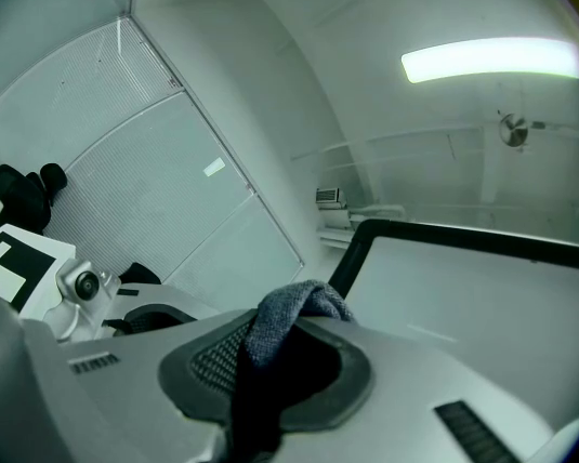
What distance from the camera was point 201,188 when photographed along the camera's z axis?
1.183m

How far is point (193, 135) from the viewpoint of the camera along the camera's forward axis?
3.516 feet

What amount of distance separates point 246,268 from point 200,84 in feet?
5.801

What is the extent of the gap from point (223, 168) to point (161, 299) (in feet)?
4.658

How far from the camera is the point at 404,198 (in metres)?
1.848

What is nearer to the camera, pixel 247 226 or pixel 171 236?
pixel 171 236

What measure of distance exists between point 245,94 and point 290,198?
3.867 feet

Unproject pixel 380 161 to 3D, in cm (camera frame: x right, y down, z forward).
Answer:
(108.7, -81.4, 176.2)

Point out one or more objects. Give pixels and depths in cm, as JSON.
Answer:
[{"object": "cloth", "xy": [294, 306], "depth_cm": 8.5}]

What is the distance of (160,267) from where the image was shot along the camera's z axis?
1007 mm

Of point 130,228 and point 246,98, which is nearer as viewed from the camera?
point 130,228

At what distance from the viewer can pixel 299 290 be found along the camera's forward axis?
0.093 m

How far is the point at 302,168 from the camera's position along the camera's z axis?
1.867m

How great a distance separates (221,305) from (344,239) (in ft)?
5.146

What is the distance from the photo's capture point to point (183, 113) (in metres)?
0.983

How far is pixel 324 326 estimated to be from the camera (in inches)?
3.10

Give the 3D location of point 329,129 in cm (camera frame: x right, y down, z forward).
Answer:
(56.0, -135.4, 197.8)

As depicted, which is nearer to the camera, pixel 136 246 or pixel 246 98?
pixel 136 246
